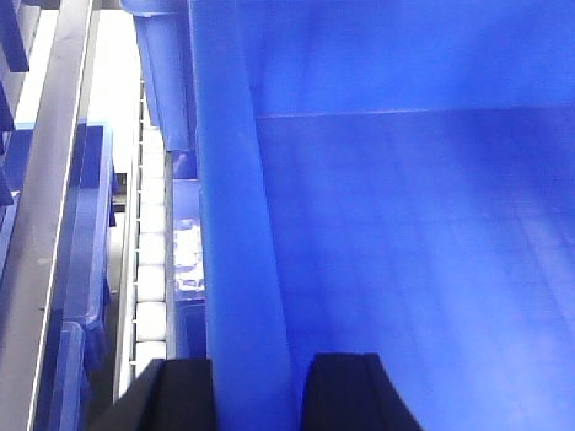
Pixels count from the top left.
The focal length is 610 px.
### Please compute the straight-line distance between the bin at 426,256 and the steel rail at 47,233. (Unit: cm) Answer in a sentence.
A string stretched from the bin at 426,256 to the steel rail at 47,233 would measure 28.0 cm.

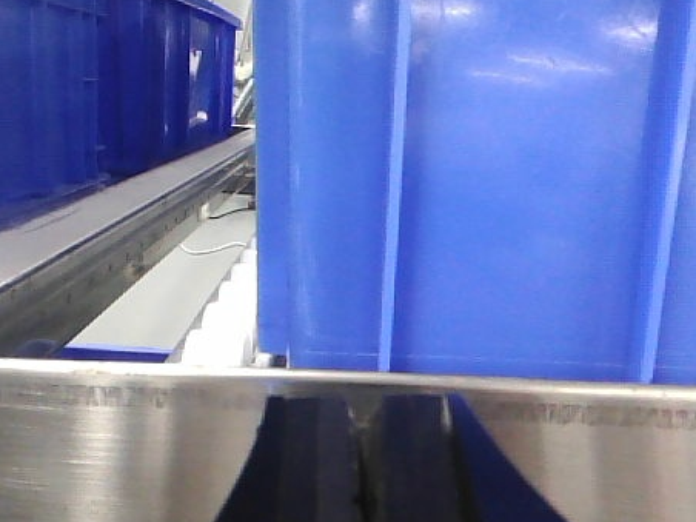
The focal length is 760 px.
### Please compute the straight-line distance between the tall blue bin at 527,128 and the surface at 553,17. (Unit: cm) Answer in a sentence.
A string stretched from the tall blue bin at 527,128 to the surface at 553,17 would measure 2.9 cm.

